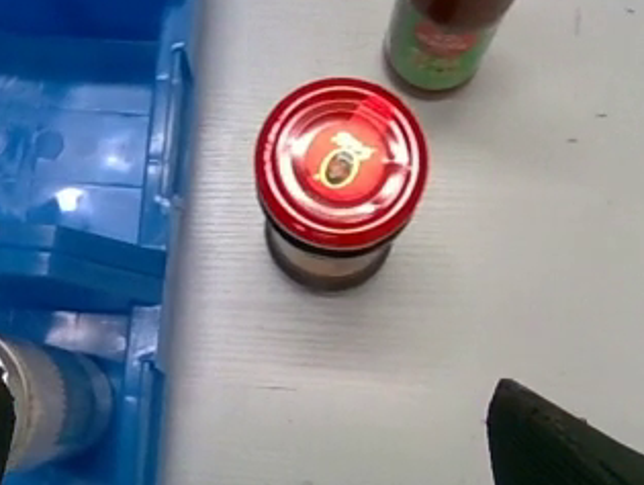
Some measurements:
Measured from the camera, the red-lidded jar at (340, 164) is 303 millimetres away.
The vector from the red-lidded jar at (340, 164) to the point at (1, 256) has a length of 140 millimetres.
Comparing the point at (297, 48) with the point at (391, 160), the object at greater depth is the point at (297, 48).
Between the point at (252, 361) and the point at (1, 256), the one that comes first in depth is the point at (1, 256).
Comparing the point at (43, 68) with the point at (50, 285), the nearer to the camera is the point at (50, 285).
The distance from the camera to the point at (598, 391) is 422 millimetres.
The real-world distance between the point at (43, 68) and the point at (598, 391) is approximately 347 millimetres.
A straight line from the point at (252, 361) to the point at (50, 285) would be 124 millimetres long.
